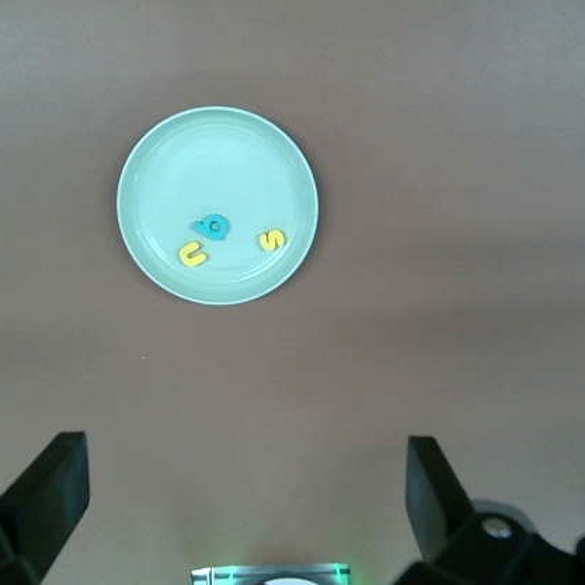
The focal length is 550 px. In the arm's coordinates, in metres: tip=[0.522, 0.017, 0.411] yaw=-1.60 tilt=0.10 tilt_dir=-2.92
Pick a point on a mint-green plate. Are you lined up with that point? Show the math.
Mint-green plate: at (152, 156)
Where the gripper would land: (263, 226)
Offset right in the picture ≈ -0.109 m
Offset up in the picture ≈ 0.074 m
Picture right, in the arm's axes = (cos(yaw), sin(yaw)) = (cos(-1.60), sin(-1.60)) = (-0.029, -1.000)
Picture up, in the arm's axes = (-sin(yaw), cos(yaw)) = (1.000, -0.029)
Move = offset right · picture right + offset up · picture up = -0.109 · (-0.029, -1.000) + 0.074 · (1.000, -0.029) = (0.077, 0.107) m
Goal = tip + move = (0.522, 0.017) + (0.077, 0.107) = (0.599, 0.124) m
Distance to move = √(0.077² + 0.107²) = 0.132 m
Lined up (within 0.02 m)? 0.132 ≥ 0.02, so no
